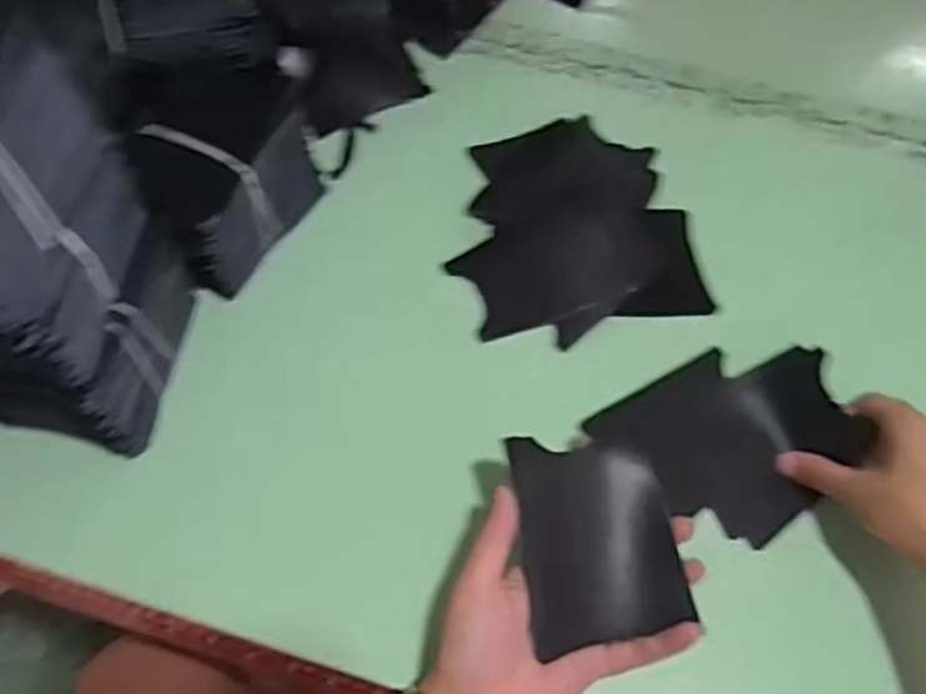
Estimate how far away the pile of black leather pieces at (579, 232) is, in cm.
62.5
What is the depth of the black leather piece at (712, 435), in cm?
52.7
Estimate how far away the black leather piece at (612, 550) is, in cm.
45.0
